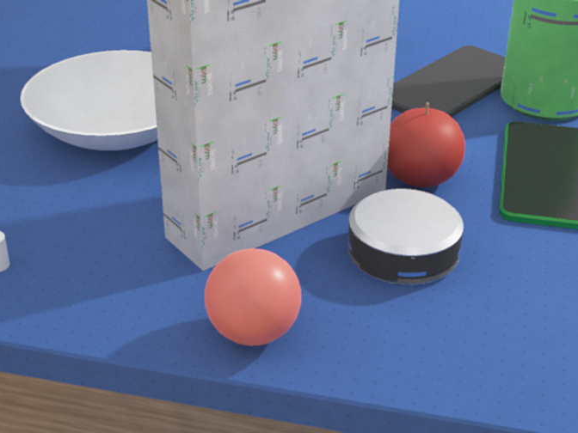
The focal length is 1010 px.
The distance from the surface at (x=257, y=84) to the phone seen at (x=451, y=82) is 35 centimeters.
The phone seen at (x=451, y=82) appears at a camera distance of 100 centimeters.
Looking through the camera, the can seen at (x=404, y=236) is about 74 centimeters away.
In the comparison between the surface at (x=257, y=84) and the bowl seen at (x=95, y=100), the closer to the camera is the surface at (x=257, y=84).
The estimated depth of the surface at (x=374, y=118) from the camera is 80 centimeters.
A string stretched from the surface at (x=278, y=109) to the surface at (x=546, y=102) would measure 32 centimeters.
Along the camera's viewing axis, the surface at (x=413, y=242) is 73 centimeters out.
